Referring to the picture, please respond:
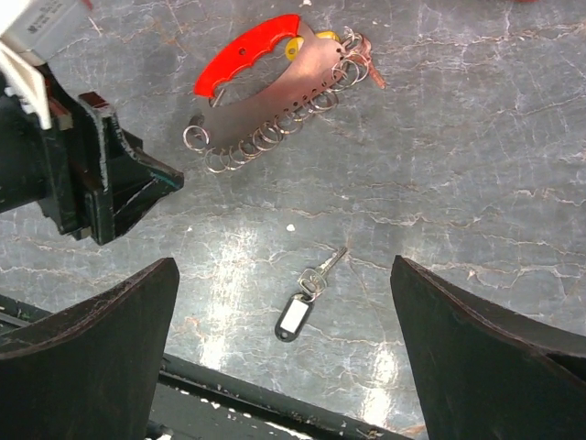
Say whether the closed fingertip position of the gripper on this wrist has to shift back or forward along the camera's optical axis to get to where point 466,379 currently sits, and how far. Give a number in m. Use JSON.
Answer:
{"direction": "back", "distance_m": 0.060}

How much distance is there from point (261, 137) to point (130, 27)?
179 millimetres

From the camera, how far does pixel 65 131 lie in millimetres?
215

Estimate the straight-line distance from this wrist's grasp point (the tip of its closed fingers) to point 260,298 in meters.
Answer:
0.22

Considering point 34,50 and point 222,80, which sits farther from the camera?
point 222,80

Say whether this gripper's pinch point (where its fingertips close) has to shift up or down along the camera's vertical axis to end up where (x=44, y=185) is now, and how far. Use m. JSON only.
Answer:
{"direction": "up", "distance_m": 0.038}

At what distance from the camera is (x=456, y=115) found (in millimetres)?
331

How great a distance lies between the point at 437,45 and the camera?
334 millimetres

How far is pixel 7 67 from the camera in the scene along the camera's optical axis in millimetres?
193

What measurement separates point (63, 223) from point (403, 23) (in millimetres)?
308

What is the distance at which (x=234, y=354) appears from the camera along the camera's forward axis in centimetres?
37.0

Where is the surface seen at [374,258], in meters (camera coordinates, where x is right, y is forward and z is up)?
(0.071, 0.345, -0.034)

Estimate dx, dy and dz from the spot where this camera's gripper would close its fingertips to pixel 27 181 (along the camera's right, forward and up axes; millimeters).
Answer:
(-146, 70, 40)

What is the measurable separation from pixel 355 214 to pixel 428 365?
24.1 cm

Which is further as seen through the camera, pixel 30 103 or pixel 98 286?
pixel 98 286

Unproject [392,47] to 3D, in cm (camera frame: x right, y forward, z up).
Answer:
(8.6, 34.1, 14.9)

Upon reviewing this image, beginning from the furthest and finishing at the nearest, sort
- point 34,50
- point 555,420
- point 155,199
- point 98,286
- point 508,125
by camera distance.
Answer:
point 98,286, point 508,125, point 155,199, point 34,50, point 555,420

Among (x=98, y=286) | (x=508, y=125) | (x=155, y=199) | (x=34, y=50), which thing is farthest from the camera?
(x=98, y=286)

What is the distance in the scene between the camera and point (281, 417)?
36.5 centimetres

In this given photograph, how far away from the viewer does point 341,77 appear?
0.35 m

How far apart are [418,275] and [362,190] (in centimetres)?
22.9

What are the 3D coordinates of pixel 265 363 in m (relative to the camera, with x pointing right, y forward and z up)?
(-0.025, 0.364, -0.133)

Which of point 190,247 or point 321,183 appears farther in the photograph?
point 190,247

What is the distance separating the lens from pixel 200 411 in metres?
0.38

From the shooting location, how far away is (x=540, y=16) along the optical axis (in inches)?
12.57

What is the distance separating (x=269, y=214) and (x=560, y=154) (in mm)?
246

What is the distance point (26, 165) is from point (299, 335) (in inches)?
9.80
